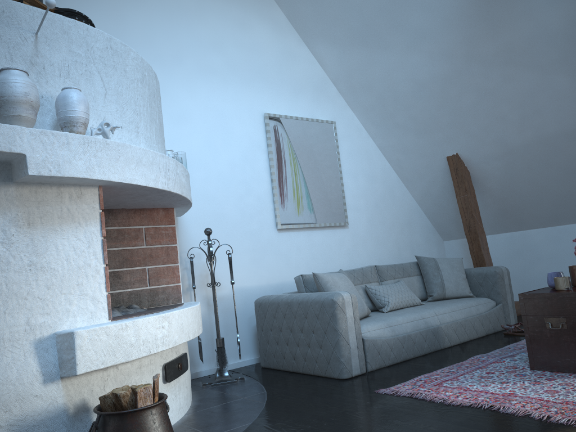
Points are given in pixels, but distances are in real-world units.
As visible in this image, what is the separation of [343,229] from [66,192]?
348cm

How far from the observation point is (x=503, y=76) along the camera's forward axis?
460 centimetres

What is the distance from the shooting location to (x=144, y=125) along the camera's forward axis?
315 cm

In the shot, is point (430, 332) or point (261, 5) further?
point (261, 5)

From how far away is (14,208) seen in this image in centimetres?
233

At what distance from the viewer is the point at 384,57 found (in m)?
5.15

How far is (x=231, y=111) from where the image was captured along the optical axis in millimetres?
4849

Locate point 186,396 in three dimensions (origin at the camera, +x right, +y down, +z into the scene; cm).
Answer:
(-65, 116, 322)

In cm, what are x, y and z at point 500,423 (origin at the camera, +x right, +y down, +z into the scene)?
(99, 96, 232)

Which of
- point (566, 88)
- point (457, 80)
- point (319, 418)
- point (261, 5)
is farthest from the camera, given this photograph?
point (261, 5)

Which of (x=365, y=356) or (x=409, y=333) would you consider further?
(x=409, y=333)

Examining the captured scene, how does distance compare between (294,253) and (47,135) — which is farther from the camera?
(294,253)

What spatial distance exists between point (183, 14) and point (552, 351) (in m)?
4.11

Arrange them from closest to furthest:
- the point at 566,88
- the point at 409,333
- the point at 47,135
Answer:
1. the point at 47,135
2. the point at 409,333
3. the point at 566,88

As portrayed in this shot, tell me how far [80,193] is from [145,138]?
2.38ft

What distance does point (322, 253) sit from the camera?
527 cm

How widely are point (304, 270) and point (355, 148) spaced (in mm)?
1655

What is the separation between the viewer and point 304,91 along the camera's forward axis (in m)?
5.47

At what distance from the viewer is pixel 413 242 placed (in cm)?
619

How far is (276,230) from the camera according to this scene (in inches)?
195

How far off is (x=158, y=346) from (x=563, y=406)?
208 centimetres

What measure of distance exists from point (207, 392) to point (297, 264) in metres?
1.75

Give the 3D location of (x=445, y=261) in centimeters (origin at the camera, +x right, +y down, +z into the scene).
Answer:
(161, 46, 511)
